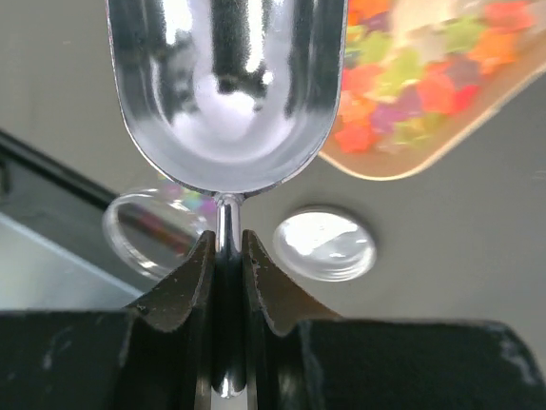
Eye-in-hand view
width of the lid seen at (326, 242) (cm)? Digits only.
9.5
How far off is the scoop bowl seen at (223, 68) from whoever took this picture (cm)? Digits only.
9.2
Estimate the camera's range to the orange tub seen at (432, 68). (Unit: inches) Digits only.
8.4
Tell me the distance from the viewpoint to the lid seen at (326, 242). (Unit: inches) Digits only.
13.5
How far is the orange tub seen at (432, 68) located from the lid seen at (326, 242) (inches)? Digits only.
7.1
